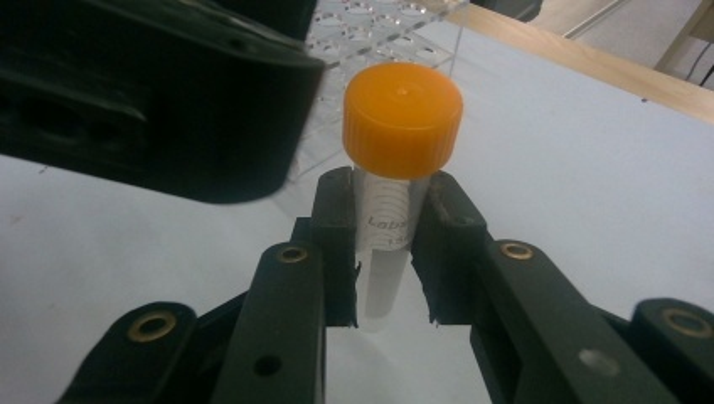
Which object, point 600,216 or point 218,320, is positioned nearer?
point 218,320

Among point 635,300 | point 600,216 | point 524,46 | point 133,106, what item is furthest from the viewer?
point 524,46

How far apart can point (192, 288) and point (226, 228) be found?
0.126 ft

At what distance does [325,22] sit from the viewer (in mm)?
221

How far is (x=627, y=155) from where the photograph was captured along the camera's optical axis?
25.2cm

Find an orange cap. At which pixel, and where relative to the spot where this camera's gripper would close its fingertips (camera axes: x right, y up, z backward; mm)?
(403, 120), offset (-2, 18, 61)

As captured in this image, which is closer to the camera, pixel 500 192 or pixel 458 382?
pixel 458 382

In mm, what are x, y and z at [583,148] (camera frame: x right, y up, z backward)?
(159, 37, -255)

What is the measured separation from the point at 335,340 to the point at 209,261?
0.262 feet

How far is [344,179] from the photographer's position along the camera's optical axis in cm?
8.8

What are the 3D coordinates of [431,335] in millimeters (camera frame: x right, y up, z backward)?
(35, -63, -171)

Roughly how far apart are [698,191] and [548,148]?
0.092m

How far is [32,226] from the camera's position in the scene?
20.6 centimetres

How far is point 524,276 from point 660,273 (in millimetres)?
186

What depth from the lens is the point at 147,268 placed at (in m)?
0.190

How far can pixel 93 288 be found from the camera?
0.183 metres

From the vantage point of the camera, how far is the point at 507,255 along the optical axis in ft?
0.237

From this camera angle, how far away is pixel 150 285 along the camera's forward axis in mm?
185
